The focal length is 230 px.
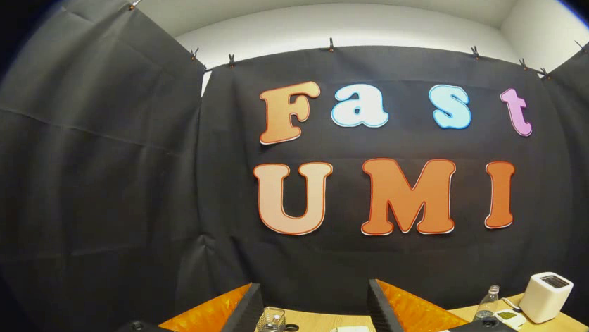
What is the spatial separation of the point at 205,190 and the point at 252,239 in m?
0.316

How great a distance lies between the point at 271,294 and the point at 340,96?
3.300ft

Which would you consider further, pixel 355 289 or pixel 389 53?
pixel 389 53

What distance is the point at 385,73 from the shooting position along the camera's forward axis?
892 mm

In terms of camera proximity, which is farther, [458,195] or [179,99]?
[179,99]

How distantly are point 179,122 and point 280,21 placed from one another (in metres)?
1.556

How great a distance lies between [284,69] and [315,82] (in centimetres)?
21.3

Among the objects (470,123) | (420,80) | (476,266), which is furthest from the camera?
(420,80)

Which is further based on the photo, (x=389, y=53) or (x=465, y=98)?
(x=389, y=53)

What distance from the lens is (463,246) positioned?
2.000 ft

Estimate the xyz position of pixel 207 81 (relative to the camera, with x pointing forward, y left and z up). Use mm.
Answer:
(1146, 501, 556)

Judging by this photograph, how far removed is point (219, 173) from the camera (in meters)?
0.988

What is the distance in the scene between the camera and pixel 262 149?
0.975 m

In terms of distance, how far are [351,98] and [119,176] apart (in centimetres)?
94.0

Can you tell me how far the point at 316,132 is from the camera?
2.992 ft

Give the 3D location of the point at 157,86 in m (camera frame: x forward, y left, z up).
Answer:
(0.769, 0.579, 0.391)

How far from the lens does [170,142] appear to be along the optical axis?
82.4 cm

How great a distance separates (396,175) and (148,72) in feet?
3.561

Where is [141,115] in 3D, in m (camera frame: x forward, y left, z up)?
(0.673, 0.569, 0.224)

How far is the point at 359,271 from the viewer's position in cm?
70.8

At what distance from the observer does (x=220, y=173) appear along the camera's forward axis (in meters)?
0.992

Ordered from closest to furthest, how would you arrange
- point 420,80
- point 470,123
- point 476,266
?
1. point 476,266
2. point 470,123
3. point 420,80

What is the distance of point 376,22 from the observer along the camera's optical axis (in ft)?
4.687
